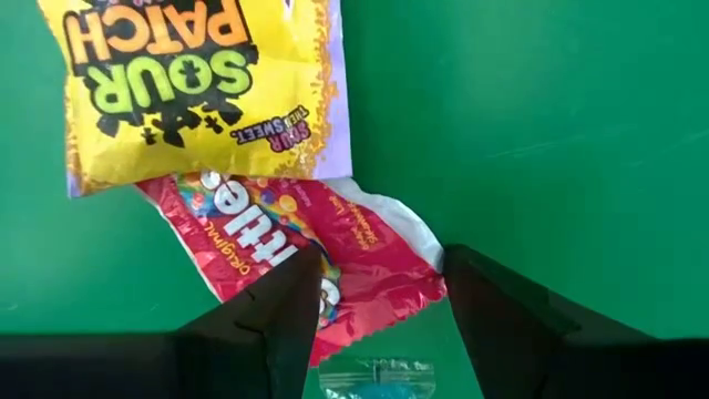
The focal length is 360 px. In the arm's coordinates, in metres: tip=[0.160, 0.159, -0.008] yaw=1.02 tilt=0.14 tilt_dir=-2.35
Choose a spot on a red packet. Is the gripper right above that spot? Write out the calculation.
Red packet: at (289, 237)
Going straight down, the gripper lands at: (389, 258)
Offset right in the picture ≈ -0.027 m
Offset up in the picture ≈ 0.010 m
Picture right, in the arm's axes = (cos(yaw), sin(yaw)) = (cos(1.02), sin(1.02)) = (0.523, 0.852)
Picture up, in the arm's axes = (-sin(yaw), cos(yaw)) = (-0.852, 0.523)
Move = offset right × picture right + offset up × picture up = -0.027 × (0.523, 0.852) + 0.010 × (-0.852, 0.523) = (-0.023, -0.018) m
Target = tip + move = (0.160, 0.159) + (-0.023, -0.018) = (0.137, 0.141) m
Length of the move = √((-0.023)² + (-0.018)²) = 0.029 m
Lined up (within 0.02 m)? 0.029 ≥ 0.02, so no
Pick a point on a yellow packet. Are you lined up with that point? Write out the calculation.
Yellow packet: at (201, 78)
Going straight down, the gripper lands at: (389, 258)
Offset right in the picture ≈ -0.041 m
Offset up in the picture ≈ 0.052 m
Picture right, in the arm's axes = (cos(yaw), sin(yaw)) = (cos(1.02), sin(1.02)) = (0.523, 0.852)
Picture up, in the arm's axes = (-sin(yaw), cos(yaw)) = (-0.852, 0.523)
Move = offset right × picture right + offset up × picture up = -0.041 × (0.523, 0.852) + 0.052 × (-0.852, 0.523) = (-0.066, -0.008) m
Target = tip + move = (0.160, 0.159) + (-0.066, -0.008) = (0.094, 0.151) m
Length of the move = √((-0.066)² + (-0.008)²) = 0.066 m
Lined up (within 0.02 m)? 0.066 ≥ 0.02, so no
